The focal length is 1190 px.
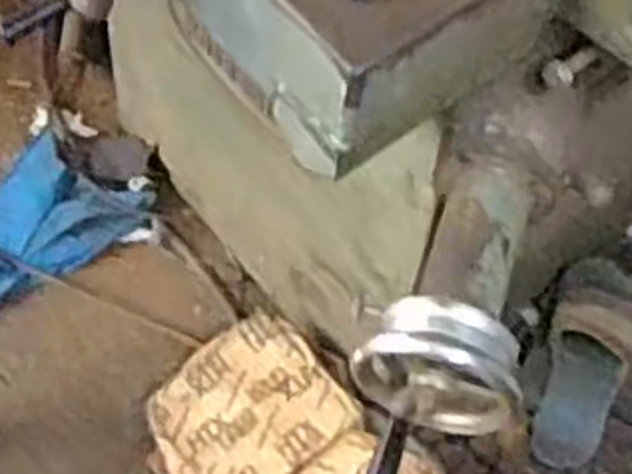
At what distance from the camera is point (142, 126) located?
1742 millimetres

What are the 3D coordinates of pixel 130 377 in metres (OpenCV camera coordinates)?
(-0.256, 0.194, 1.632)

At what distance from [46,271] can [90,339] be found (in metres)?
0.119

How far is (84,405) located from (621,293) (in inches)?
28.95

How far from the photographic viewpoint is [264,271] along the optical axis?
1570 millimetres

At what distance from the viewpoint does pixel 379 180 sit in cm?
128.3

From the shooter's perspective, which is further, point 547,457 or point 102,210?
point 102,210

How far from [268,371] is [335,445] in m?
0.138

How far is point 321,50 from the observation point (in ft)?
2.827

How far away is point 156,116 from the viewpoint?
161.0cm

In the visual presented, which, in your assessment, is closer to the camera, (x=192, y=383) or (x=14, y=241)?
(x=192, y=383)

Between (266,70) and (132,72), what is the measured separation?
673 mm

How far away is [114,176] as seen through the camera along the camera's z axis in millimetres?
1715

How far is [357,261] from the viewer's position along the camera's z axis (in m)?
1.360

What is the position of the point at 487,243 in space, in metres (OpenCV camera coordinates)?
(0.138, 0.006, 0.967)

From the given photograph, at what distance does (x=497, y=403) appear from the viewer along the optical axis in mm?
907

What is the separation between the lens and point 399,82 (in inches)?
34.95

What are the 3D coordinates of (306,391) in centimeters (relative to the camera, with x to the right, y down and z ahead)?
(-1.3, 19.0, 146.7)

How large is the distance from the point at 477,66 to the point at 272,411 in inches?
25.17

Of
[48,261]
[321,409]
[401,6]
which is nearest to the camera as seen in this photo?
[401,6]

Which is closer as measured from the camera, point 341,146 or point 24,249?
point 341,146

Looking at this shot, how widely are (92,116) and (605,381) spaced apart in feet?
2.863

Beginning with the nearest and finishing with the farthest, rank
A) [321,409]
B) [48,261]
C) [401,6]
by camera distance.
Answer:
[401,6] → [321,409] → [48,261]
